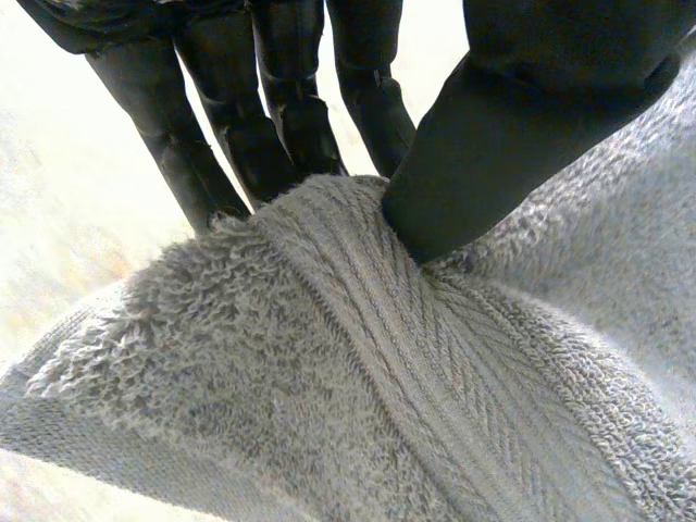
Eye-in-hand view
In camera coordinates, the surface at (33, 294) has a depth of 0.559 metres.
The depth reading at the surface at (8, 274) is 0.550 metres.
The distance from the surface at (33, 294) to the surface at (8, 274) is 0.038 metres.
